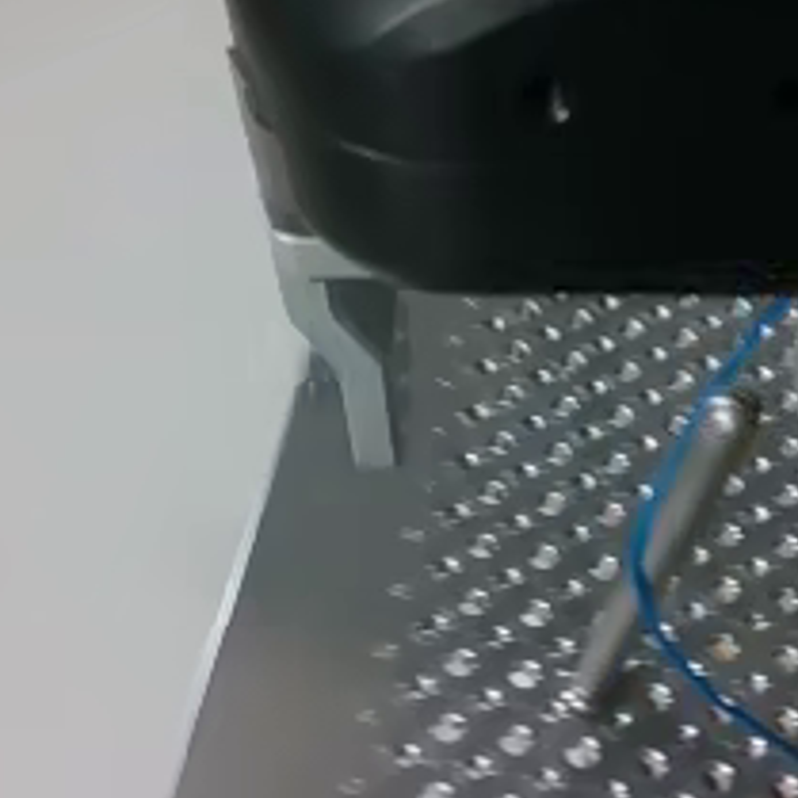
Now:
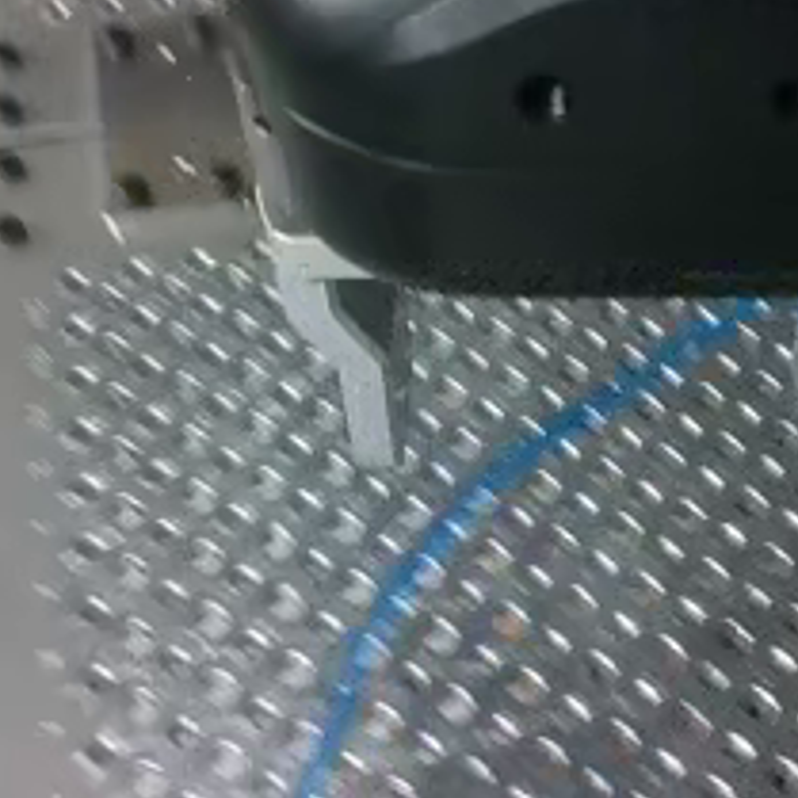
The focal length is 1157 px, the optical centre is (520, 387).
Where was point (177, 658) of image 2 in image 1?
[538, 372]
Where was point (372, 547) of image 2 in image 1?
[697, 357]
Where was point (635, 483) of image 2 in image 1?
out of view
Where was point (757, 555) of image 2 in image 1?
out of view
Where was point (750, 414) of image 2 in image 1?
out of view
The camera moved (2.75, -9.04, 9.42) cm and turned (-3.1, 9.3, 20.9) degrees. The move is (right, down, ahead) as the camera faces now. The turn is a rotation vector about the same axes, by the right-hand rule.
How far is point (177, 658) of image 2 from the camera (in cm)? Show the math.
In image 1: (538, 372)
Lens distortion: small
Corrected for the turn = (538, 372) rotated by (3.1, -9.3, -20.9) degrees = (335, 339)
Disparity in y = 339 - 658 = -319 px
Pixels from centre = 339 - 387 = -48 px
Depth = (focal length * move down - pixels from centre * move ahead) / disparity = (1157 * (-9.04) - (-48) * 9.42) / (-319) = (-10459.28 - (-452.16)) / (-319) = -10007.12 / (-319) = 31.4 cm
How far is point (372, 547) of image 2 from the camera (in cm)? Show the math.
In image 1: (697, 357)
Lens distortion: small
Corrected for the turn = (697, 357) rotated by (3.1, -9.3, -20.9) degrees = (479, 269)
Disparity in y = 269 - 547 = -278 px
Pixels from centre = 269 - 387 = -118 px
Depth = (focal length * move down - pixels from centre * move ahead) / disparity = (1157 * (-9.04) - (-118) * 9.42) / (-278) = (-10459.28 - (-1111.56)) / (-278) = -9347.72 / (-278) = 33.6 cm
